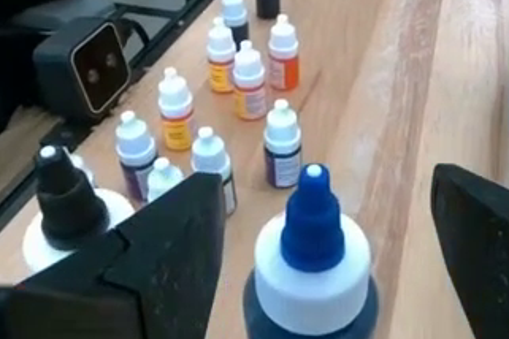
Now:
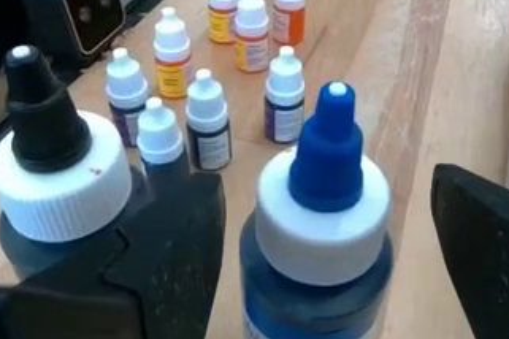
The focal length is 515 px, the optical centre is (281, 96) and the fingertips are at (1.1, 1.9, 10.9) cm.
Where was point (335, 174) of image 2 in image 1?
[319, 240]
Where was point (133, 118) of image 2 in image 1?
[143, 174]
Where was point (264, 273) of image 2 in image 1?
[265, 326]
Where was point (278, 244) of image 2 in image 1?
[275, 302]
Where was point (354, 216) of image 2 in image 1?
[339, 274]
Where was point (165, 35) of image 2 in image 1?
[168, 95]
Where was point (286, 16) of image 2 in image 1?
[281, 65]
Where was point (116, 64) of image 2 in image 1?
[124, 126]
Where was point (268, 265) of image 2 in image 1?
[268, 319]
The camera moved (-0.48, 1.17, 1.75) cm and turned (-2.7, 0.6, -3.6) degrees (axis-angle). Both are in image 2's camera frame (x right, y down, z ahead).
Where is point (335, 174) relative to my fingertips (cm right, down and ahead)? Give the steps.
Match in image 1: (319, 240)
Lens distortion: small
With the camera's turn undone = (319, 240) rotated by (2.7, -0.6, 3.6) degrees = (305, 216)
Parallax in y = 216 - 174 = 42 px
Pixels from centre = 216 - 96 = 120 px
Depth = (focal length * move down - pixels from centre * move ahead) / parallax = (515 * 1.17 - 120 * 1.75) / 42 = (602.55 - 210) / 42 = 392.55 / 42 = 9.3 cm
Right of the camera = (x - centre x) * depth / focal length = (335 - 281) * 9.3 / 515 = 1.0 cm
Down from the camera = (y - centre y) * depth / focal length = (174 - 96) * 9.3 / 515 = 1.4 cm
From the fingertips = (right, down, depth) - fingertips = (1.0, 1.4, 9.3) - (1.1, 1.9, 10.9) = (-0.1, -0.5, -1.6) cm
If I closed now, would that point be between the fingertips? yes
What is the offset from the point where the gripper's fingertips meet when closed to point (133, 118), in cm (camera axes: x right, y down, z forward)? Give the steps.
Match in image 1: (143, 174)
Lens distortion: small
With the camera's turn undone = (143, 174) rotated by (2.7, -0.6, 3.6) degrees = (134, 141)
Parallax in y = 141 - 118 = 23 px
Pixels from centre = 141 - 96 = 45 px
Depth = (focal length * move down - pixels from centre * move ahead) / parallax = (515 * 1.17 - 45 * 1.75) / 23 = (602.55 - 78.75) / 23 = 523.8 / 23 = 22.8 cm
Right of the camera = (x - centre x) * depth / focal length = (133 - 281) * 22.8 / 515 = -6.6 cm
Down from the camera = (y - centre y) * depth / focal length = (118 - 96) * 22.8 / 515 = 1.0 cm
From the fingertips = (right, down, depth) - fingertips = (-6.6, 1.0, 22.8) - (1.1, 1.9, 10.9) = (-7.7, -0.9, 11.9) cm
If I closed now, would that point be between the fingertips? no
